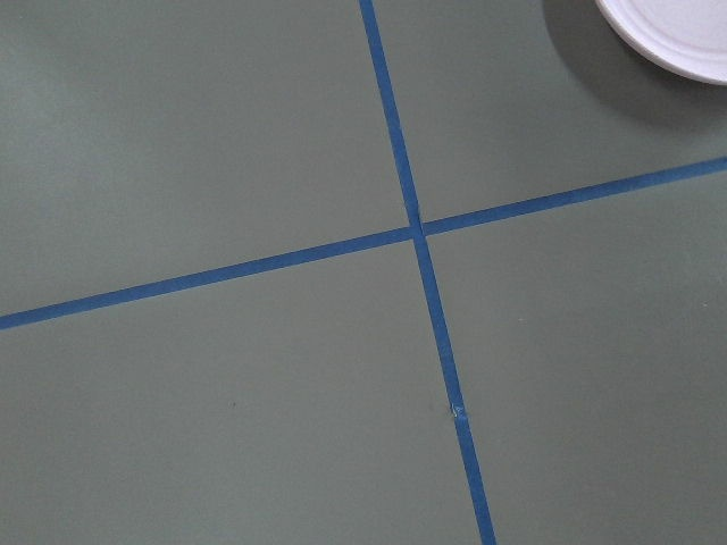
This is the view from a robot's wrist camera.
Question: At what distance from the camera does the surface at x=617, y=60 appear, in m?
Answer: 0.399 meters

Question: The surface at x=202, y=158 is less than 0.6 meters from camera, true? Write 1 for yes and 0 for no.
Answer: 1

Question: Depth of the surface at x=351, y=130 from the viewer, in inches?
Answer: 15.9 inches

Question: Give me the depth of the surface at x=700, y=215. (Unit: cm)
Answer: 38.8 centimeters

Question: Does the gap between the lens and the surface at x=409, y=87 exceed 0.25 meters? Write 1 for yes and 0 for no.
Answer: 1

